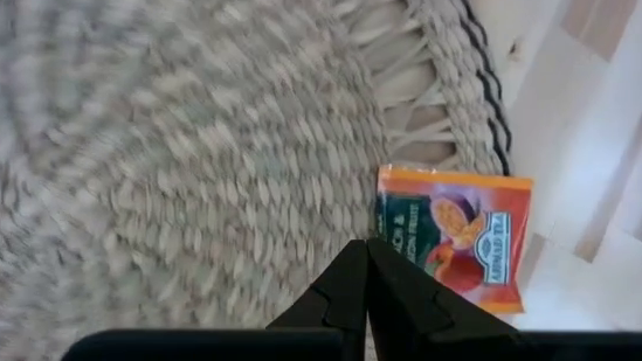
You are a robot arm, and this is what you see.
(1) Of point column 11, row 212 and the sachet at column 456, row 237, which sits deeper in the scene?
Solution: the sachet at column 456, row 237
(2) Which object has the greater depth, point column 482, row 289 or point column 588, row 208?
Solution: point column 588, row 208
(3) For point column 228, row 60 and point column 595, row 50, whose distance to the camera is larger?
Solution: point column 595, row 50
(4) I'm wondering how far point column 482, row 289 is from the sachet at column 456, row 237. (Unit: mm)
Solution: 27 millimetres
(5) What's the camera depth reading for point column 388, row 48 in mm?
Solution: 162 millimetres
